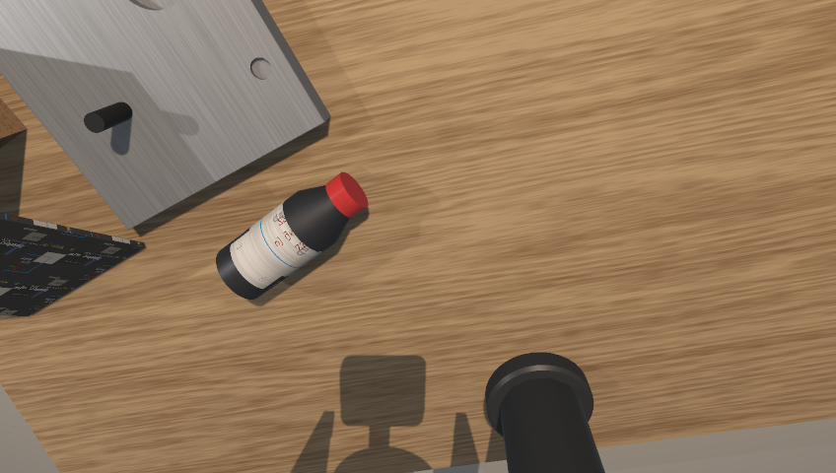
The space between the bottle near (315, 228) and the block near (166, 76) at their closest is 32 millimetres.
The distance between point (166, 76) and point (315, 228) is 137 millimetres.
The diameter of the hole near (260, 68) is 14 millimetres.
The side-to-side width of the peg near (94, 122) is 12 millimetres.
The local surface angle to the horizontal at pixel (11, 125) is 90°.
